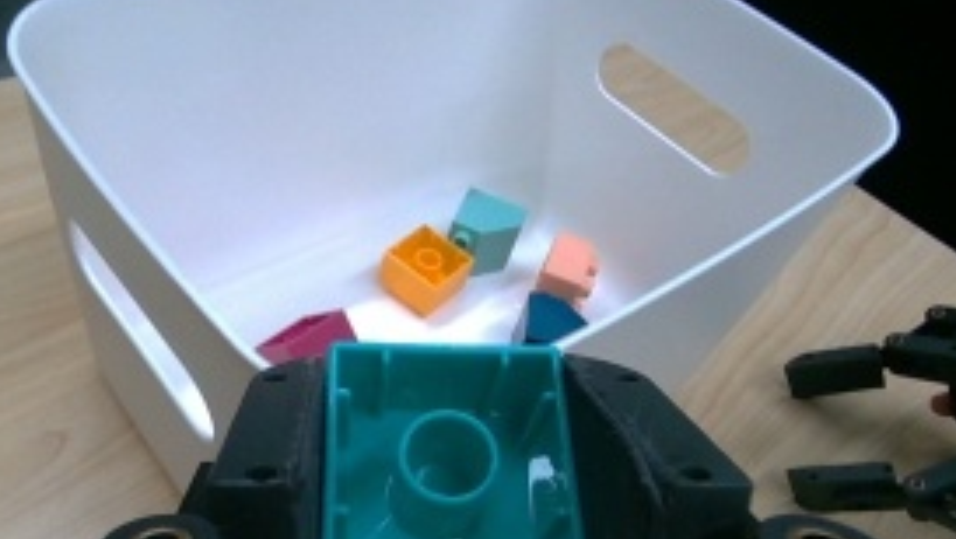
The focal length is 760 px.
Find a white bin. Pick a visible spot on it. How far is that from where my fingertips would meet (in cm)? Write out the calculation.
Where the fingertips would meet: pixel (433, 429), depth ≈ 11.4 cm
White bin: pixel (281, 99), depth ≈ 30.7 cm
Forward = object depth - fingertip depth = 30.7 - 11.4 = 19.3 cm
Right of the fingertips ≈ -4.5 cm
Down from the fingertips ≈ -12.0 cm
Total distance = √(forward² + right² + down²) = √(19.3² + (-4.5)² + (-12.0)²) = 23.2 cm
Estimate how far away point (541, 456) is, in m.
0.098
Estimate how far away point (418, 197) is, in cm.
39.9
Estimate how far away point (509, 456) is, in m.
0.101
